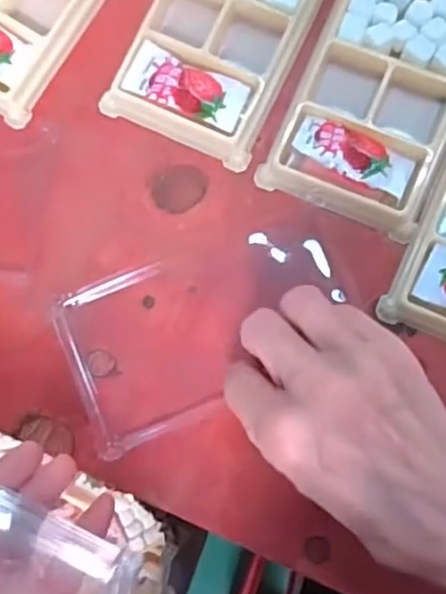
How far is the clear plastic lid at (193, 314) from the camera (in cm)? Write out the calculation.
Edge pixels: (76, 387), (334, 252)
True size ≈ 13.7 cm
Apparent size = √((334 - 76)² + (387 - 252)²) = 291 px
Focal length ≈ 640 px
Distance from the camera = focal length × true size / apparent size = 640 × 13.7 / 291 = 30.1 cm
